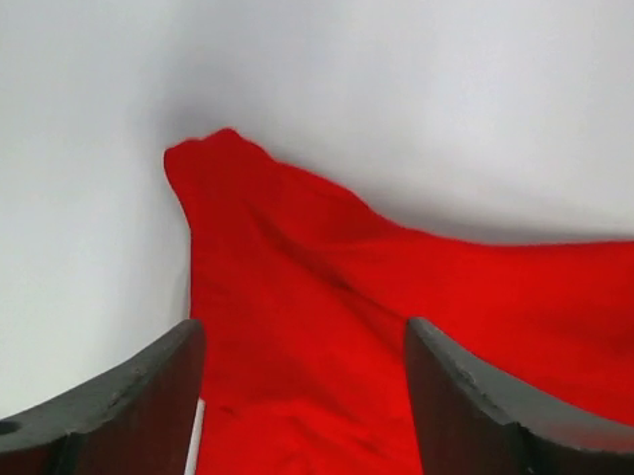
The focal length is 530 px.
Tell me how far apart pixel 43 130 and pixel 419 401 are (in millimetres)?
231

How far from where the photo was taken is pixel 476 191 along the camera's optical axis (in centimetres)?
28.0

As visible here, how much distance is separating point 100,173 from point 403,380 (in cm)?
19.2

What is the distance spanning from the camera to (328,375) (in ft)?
0.90

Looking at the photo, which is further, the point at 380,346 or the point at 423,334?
the point at 380,346

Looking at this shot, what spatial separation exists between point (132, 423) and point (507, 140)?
0.25 meters

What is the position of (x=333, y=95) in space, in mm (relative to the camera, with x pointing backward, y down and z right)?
(-272, -72, 8)

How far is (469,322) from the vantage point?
0.921 ft

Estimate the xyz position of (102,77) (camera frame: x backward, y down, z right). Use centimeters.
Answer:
(-26.4, -8.0, -10.7)

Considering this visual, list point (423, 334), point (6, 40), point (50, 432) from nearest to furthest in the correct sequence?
point (50, 432), point (423, 334), point (6, 40)

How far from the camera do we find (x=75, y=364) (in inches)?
10.72

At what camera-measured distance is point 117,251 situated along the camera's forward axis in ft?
0.89

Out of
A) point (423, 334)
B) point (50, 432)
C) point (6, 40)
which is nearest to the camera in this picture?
point (50, 432)

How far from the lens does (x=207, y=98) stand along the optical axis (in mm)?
268

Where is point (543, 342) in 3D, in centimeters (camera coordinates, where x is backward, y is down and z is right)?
(-28.5, 5.8, 12.4)

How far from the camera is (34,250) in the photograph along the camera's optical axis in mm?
267

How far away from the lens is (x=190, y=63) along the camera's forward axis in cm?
26.7

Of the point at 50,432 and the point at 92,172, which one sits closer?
the point at 50,432

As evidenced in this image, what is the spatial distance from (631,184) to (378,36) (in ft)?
0.52

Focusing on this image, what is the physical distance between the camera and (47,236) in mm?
267

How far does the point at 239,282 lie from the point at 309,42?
0.13 m

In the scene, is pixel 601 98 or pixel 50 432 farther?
pixel 601 98

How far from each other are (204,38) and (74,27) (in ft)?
0.21
